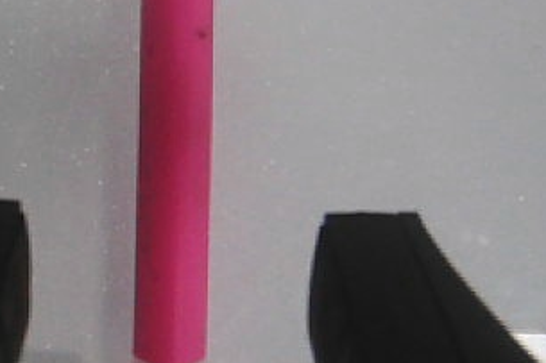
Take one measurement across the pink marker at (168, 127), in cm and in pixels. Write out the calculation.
True size ≈ 1.4 cm
Endpoints: (140, 127), (210, 128)
Size in pixels = sqrt((210 - 140)^2 + (128 - 127)^2) = 70 px
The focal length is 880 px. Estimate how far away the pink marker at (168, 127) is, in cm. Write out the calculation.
Depth = focal length * true size / size in pixels = 880 * 1.4 / 70 = 17.6 cm
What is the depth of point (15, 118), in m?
0.19
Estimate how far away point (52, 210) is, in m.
0.19
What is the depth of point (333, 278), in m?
0.10
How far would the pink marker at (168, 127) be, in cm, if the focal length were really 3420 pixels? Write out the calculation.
Depth = focal length * true size / size in pixels = 3420 * 1.4 / 70 = 68.4 cm
